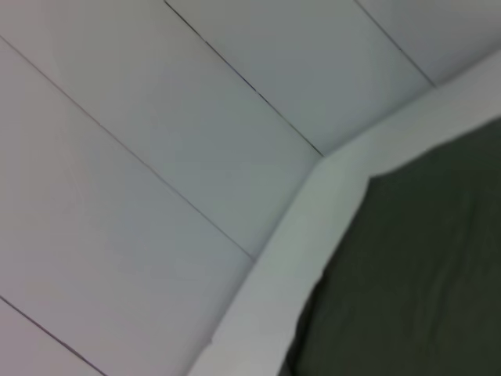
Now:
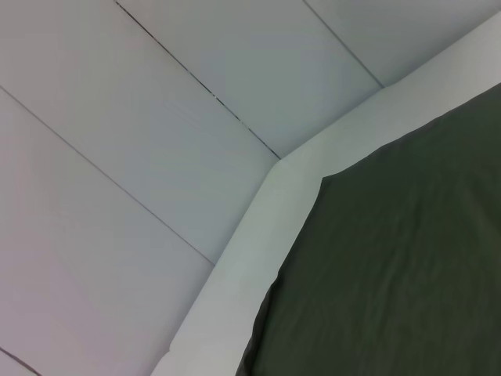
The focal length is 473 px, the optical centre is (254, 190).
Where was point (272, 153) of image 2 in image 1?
[315, 151]
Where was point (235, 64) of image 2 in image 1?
[281, 61]
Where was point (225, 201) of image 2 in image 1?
[267, 198]
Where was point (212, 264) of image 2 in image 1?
[253, 259]
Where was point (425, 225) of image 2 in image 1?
[481, 229]
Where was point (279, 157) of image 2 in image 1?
[323, 155]
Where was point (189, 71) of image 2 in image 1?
[234, 68]
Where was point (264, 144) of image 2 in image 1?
[308, 141]
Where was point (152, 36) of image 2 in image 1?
[199, 33]
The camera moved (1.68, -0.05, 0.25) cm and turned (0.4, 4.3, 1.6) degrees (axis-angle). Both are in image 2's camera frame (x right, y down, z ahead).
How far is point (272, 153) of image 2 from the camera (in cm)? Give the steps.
Match in image 1: (315, 151)
Lens distortion: small
With the camera's turn undone = (315, 151) rotated by (-0.4, -4.3, -1.6) degrees = (278, 153)
Shift in x = 278 − 272 = 6 px, too small to triangulate
Depth ≈ 133.5 cm
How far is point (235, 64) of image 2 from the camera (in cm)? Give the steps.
Match in image 1: (281, 61)
Lens distortion: small
With the camera's turn undone = (281, 61) rotated by (-0.4, -4.3, -1.6) degrees = (242, 64)
Shift in x = 242 − 235 = 7 px, too small to triangulate
Depth ≈ 116.4 cm
